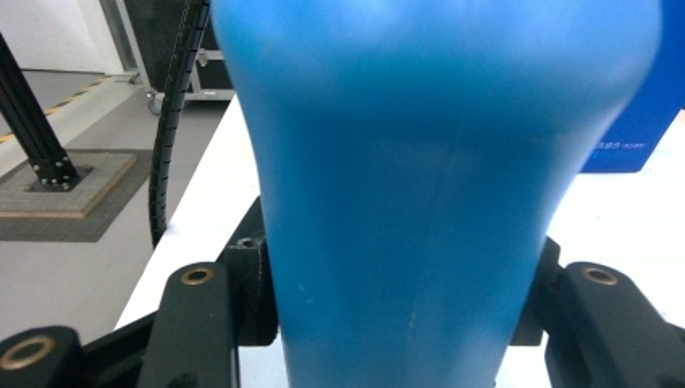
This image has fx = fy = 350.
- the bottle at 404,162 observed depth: 4.4 cm
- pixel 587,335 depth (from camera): 5.7 cm
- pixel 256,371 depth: 16.1 cm
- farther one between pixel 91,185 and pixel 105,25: Pixel 105,25
